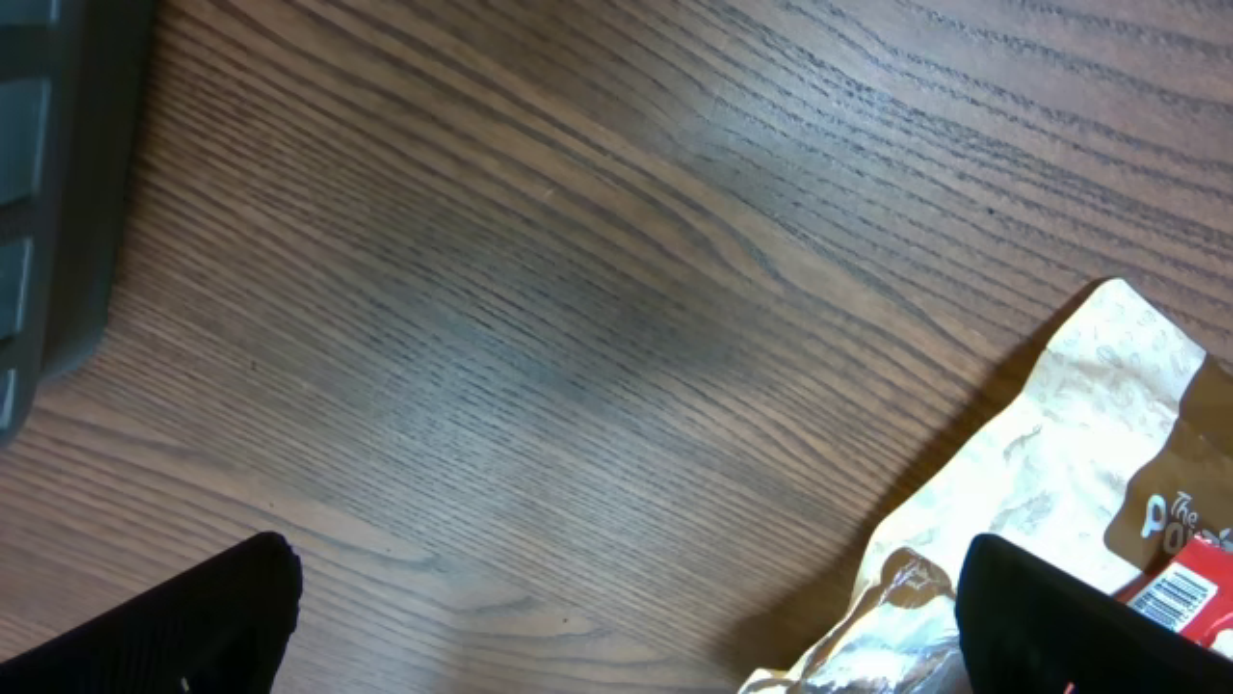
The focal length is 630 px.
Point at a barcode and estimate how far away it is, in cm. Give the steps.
Position in the image: (1180, 594)
Endpoints: (1156, 578), (1193, 615)
Apparent size = √((1193 − 1156)² + (615 − 578)²) = 52 px
True size ≈ 1.5 cm
Depth = focal length × true size / apparent size = 630 × 1.5 / 52 = 18.2 cm
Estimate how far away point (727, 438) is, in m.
0.206
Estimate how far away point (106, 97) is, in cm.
15.8
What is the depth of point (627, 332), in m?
0.193
